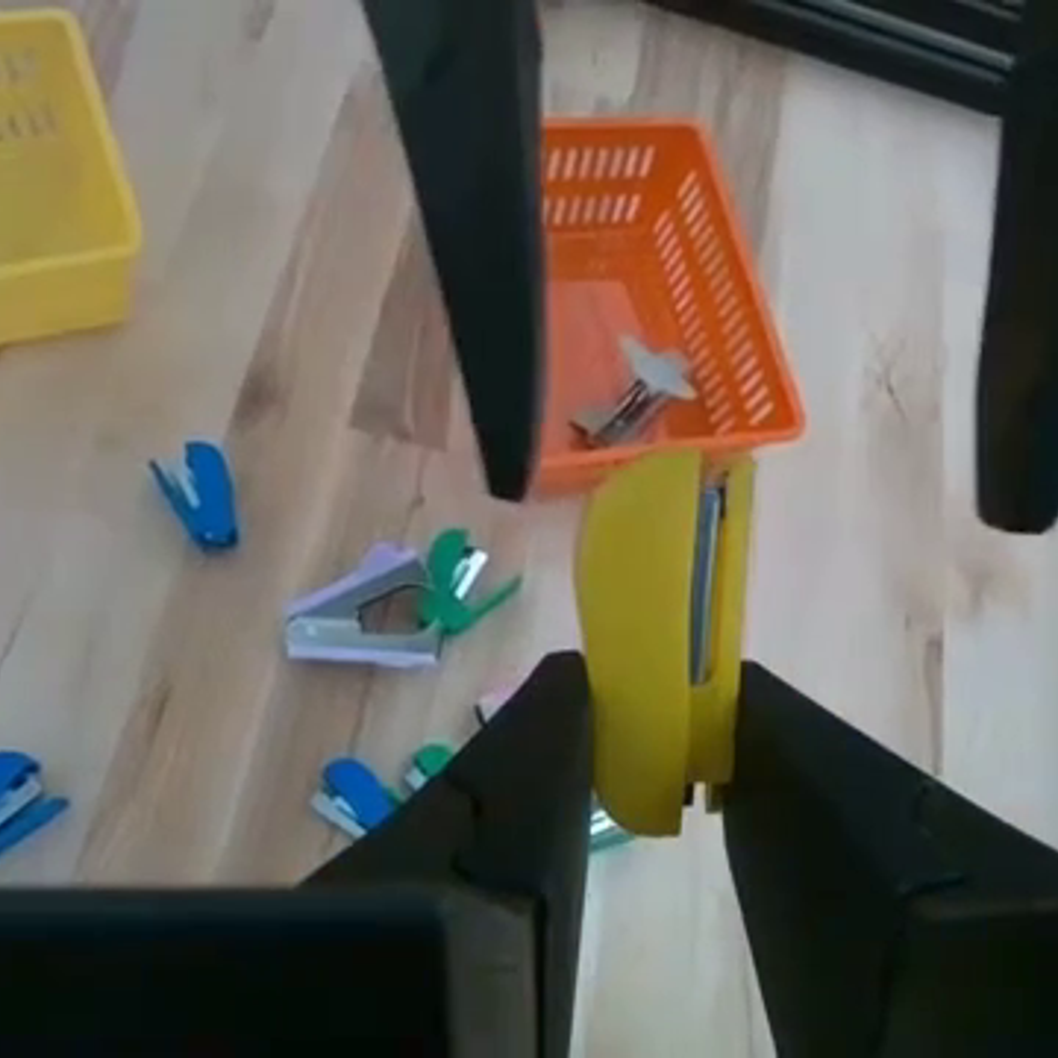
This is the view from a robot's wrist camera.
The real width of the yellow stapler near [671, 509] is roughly 1.6cm.
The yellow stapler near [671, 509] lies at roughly 9.3cm from the camera.
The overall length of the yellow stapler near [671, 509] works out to 3.8cm.
